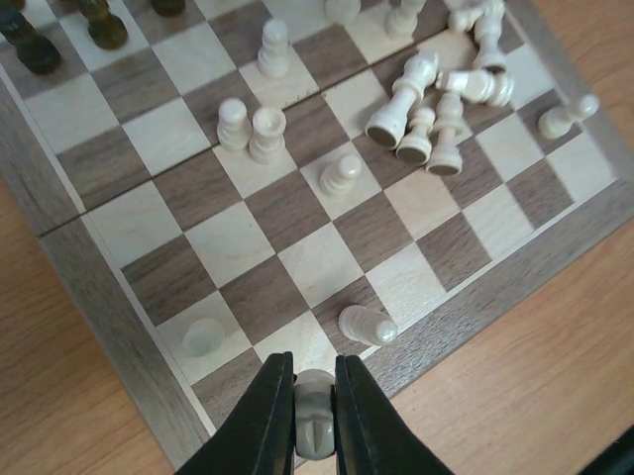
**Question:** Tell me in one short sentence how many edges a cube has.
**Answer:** A cube has twelve edges.

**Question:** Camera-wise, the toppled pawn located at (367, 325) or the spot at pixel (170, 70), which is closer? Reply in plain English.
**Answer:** The toppled pawn located at (367, 325) sits closer.

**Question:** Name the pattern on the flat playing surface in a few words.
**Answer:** Light and dark checks

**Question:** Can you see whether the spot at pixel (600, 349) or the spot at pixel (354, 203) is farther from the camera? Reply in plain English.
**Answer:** I'd go with the spot at pixel (600, 349).

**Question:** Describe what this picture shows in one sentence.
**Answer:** A gripper holds a pale piece over a wooden chessboard, where some light pieces stand, others lie in a heap, and a few dark pieces are at the far edge.

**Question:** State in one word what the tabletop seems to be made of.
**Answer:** Wood

